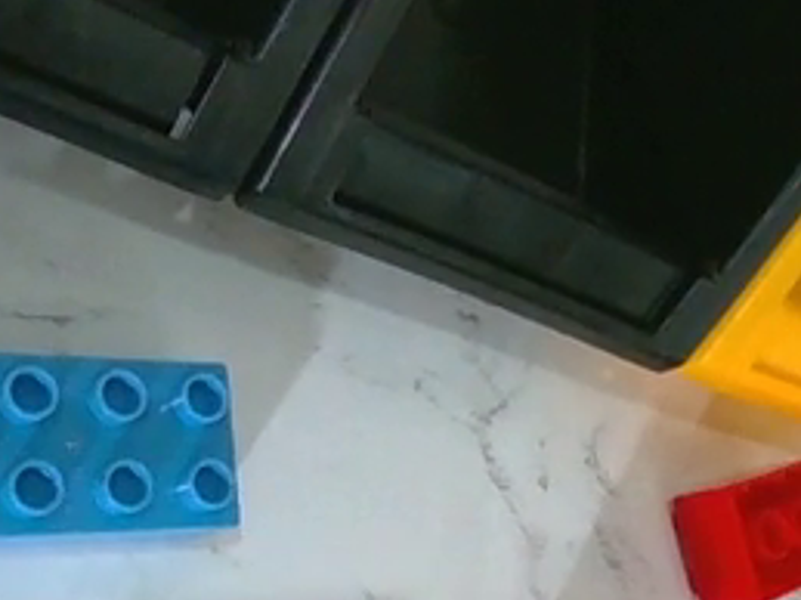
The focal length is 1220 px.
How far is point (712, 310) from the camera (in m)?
0.285
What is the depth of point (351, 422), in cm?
26.9
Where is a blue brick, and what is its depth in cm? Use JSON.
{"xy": [38, 446], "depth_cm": 20.3}
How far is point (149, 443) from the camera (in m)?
0.216
